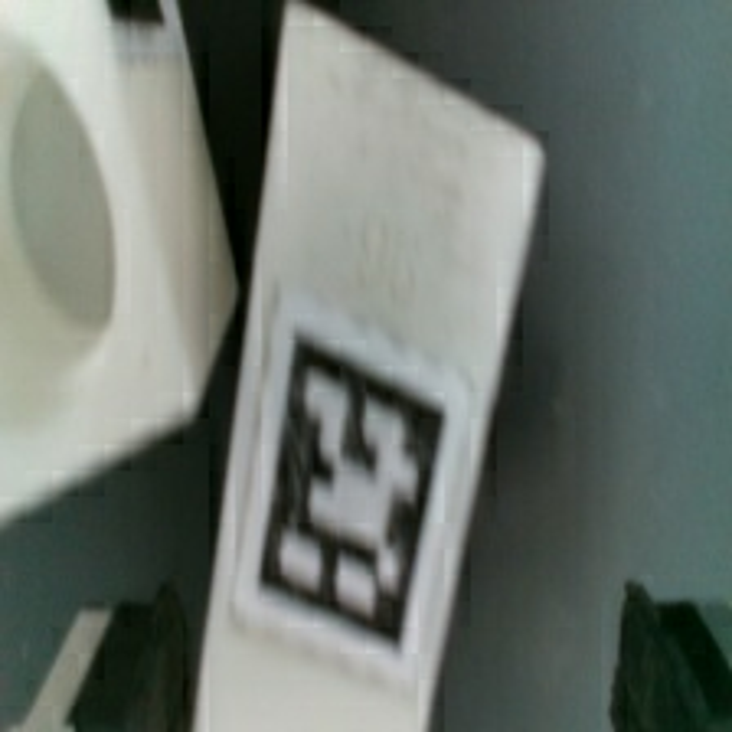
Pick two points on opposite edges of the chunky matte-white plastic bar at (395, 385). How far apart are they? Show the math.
Actual size ~ 3.2 cm
Edge pixels: (243, 366), (496, 399)
Size in pixels = sqrt((496 - 243)**2 + (399 - 366)**2) = 255 px
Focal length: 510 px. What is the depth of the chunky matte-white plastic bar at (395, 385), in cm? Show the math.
Distance = focal length * actual size / size in pixels = 510 * 3.2 / 255 = 6.4 cm
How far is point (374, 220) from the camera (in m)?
0.062
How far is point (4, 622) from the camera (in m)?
0.099
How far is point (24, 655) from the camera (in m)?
0.100
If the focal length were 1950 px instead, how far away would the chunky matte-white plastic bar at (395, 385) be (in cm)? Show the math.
Distance = focal length * actual size / size in pixels = 1950 * 3.2 / 255 = 24.5 cm
